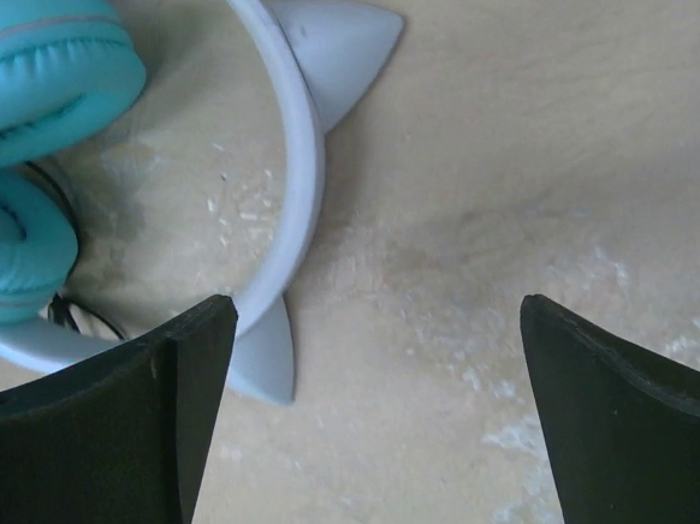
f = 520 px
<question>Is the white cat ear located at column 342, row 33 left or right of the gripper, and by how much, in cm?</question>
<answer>1.3 cm left</answer>
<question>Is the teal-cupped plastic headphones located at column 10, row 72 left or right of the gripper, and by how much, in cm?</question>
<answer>11.8 cm left</answer>
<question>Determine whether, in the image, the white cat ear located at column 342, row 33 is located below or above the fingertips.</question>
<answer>above</answer>
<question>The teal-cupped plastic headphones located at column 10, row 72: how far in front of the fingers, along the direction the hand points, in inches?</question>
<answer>about 2.6 in</answer>
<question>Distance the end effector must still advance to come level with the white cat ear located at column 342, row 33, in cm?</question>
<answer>about 10.4 cm</answer>
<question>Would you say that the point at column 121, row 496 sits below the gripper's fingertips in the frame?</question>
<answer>yes</answer>
